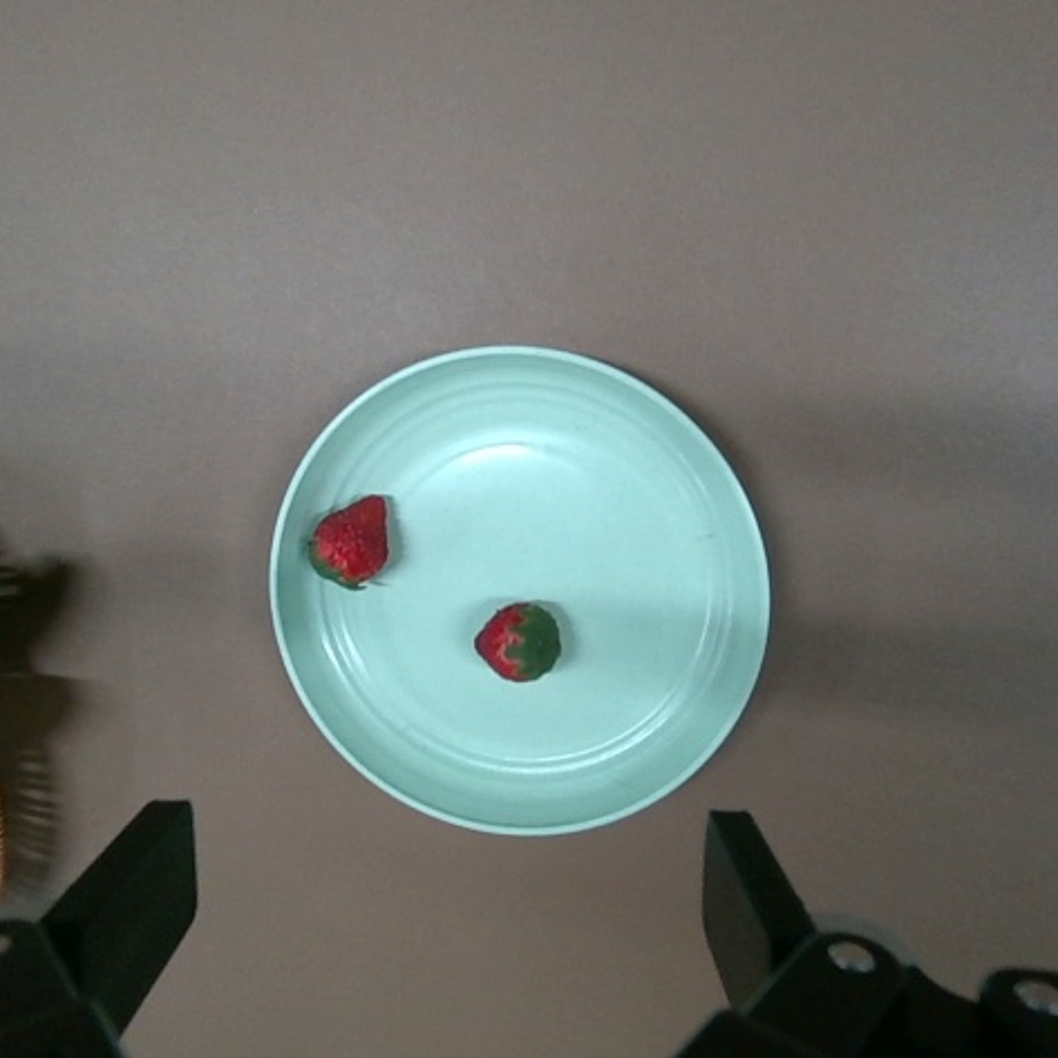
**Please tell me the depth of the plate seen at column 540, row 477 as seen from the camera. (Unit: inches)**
Around 13.8 in

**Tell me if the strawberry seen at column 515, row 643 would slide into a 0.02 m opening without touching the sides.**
No

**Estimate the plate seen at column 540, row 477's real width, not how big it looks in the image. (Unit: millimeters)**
Around 197 mm

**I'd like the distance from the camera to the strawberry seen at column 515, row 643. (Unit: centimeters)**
Around 33.5 cm

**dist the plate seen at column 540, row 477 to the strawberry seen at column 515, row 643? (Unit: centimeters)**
Around 6.8 cm

